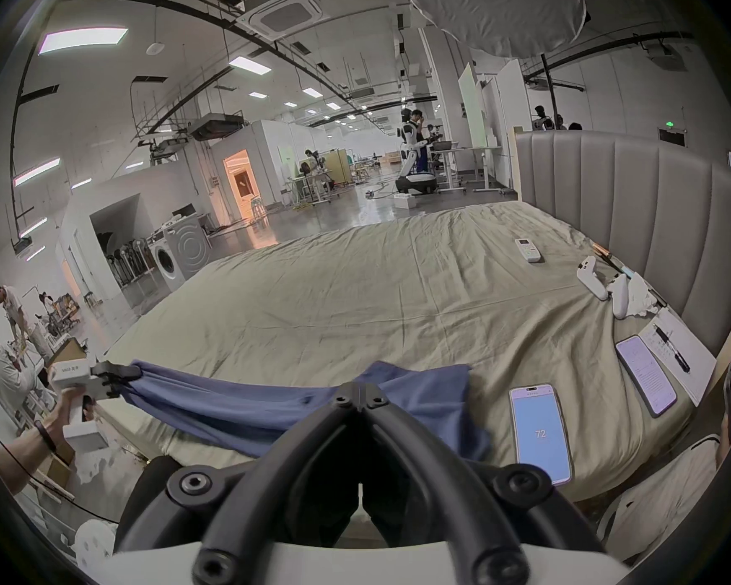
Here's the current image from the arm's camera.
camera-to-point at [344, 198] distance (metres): 5.32
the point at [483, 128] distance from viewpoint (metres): 2.82
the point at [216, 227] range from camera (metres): 6.50
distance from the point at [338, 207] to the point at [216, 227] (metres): 4.69
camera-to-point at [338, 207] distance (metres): 4.55
